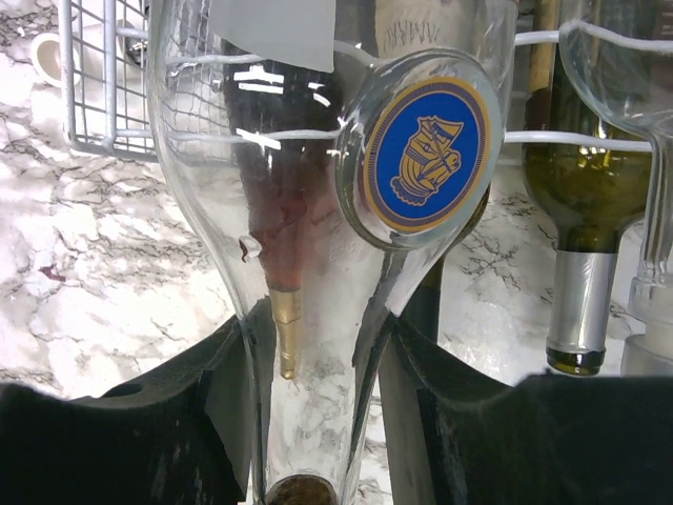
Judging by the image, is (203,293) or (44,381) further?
(44,381)

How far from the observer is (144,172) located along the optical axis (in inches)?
12.69

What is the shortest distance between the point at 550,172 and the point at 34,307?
41.8 centimetres

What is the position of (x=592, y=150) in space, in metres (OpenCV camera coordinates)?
(0.124, -0.051, 0.200)

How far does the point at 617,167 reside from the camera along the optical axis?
0.196 meters

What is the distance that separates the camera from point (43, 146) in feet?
1.114

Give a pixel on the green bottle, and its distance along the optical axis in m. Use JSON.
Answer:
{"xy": [589, 200], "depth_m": 0.207}

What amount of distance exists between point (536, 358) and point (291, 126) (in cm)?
25.9

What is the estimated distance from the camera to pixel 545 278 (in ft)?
0.887

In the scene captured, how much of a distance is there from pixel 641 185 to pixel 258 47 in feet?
0.649

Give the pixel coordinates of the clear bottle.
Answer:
(305,210)

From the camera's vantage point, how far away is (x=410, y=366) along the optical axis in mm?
86

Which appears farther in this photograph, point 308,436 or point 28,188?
point 28,188

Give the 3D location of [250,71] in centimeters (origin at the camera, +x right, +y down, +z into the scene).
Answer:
(-1.8, -3.6, 8.1)

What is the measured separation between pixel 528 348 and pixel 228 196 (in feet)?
0.834

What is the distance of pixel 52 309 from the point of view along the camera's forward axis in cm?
35.7

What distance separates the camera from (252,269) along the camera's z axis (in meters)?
0.094

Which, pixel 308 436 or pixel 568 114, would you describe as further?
pixel 568 114

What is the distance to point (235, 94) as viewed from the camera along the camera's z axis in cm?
8.2
